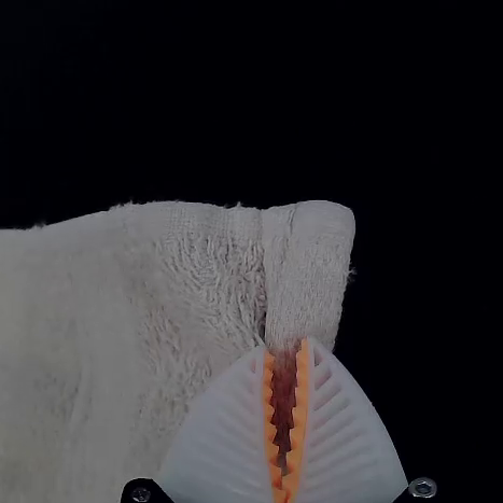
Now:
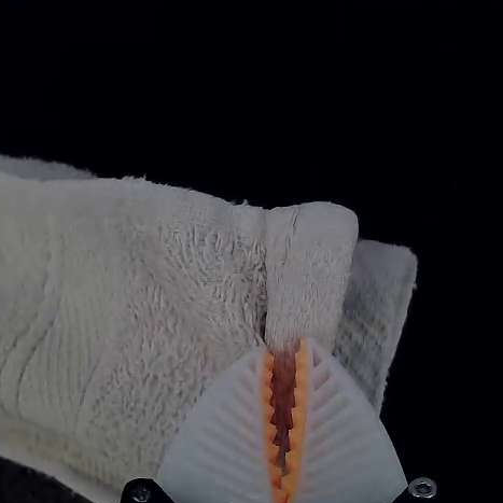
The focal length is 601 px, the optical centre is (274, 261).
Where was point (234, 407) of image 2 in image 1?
moved
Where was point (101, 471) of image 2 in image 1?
out of view
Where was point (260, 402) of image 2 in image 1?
moved
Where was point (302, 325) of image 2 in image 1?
moved
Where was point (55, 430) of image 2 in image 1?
out of view
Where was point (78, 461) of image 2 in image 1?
out of view
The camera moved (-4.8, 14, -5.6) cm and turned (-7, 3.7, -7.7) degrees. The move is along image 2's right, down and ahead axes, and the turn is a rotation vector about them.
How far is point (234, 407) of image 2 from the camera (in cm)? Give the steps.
In image 1: it moved, so can't triangulate
Depth by eye ≈ 11.2 cm
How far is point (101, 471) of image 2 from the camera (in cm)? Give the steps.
In image 1: out of view, so can't triangulate
Depth by eye ≈ 14.7 cm
